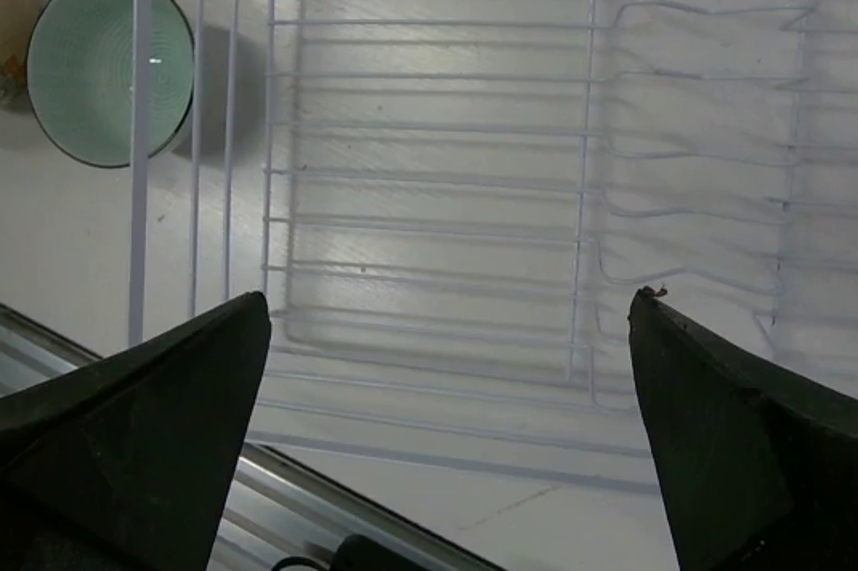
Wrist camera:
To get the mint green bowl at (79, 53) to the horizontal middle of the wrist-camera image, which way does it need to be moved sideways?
Right.
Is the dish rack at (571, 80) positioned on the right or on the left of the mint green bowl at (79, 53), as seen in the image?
Right.
